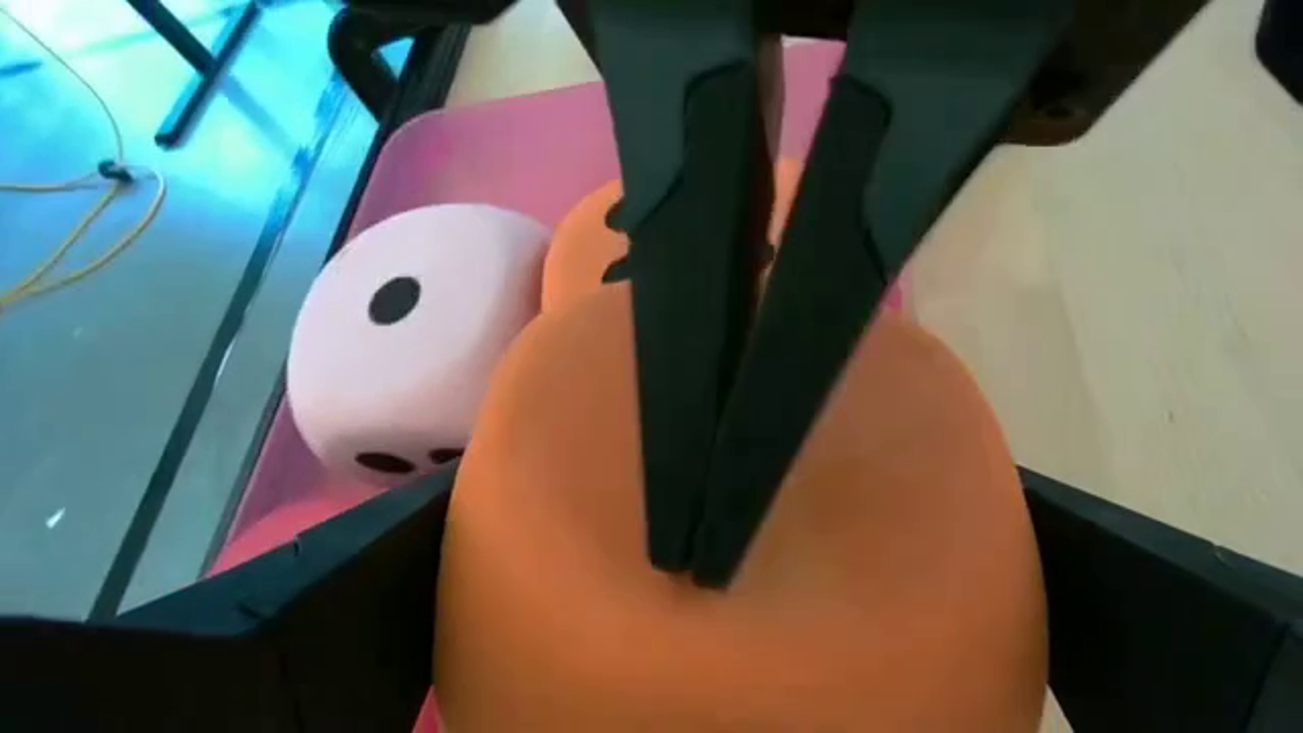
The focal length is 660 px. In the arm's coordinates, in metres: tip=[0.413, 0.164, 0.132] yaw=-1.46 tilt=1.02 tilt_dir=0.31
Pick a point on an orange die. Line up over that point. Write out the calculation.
Orange die: at (613, 532)
Where the gripper would land: (717, 487)
Error right in the image: about -0.006 m
Error up in the image: about -0.019 m
Image right, in the arm's axes = (cos(yaw), sin(yaw)) = (cos(-1.46), sin(-1.46)) = (0.111, -0.994)
Image up, in the arm's axes = (-sin(yaw), cos(yaw)) = (0.994, 0.111)
Move = error right * image right + error up * image up = -0.006 * (0.111, -0.994) + (-0.019) * (0.994, 0.111) = (-0.020, 0.004) m
Goal = tip + move = (0.413, 0.164) + (-0.020, 0.004) = (0.393, 0.168) m
Length of the move = sqrt((-0.020)^2 + 0.004^2) = 0.02040 m
Lined up before moving (within 0.02 m)? 0.02040 >= 0.02, so no
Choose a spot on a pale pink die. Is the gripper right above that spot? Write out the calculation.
Pale pink die: at (398, 334)
Where the gripper would land: (717, 487)
Error right in the image: about -0.093 m
Error up in the image: about 0.069 m
Image right, in the arm's axes = (cos(yaw), sin(yaw)) = (cos(-1.46), sin(-1.46)) = (0.111, -0.994)
Image up, in the arm's axes = (-sin(yaw), cos(yaw)) = (0.994, 0.111)
Move = error right * image right + error up * image up = -0.093 * (0.111, -0.994) + 0.069 * (0.994, 0.111) = (0.058, 0.100) m
Goal = tip + move = (0.413, 0.164) + (0.058, 0.100) = (0.471, 0.264) m
Length of the move = sqrt(0.058^2 + 0.100^2) = 0.116 m
Lined up (within 0.02 m)? 0.116 >= 0.02, so no
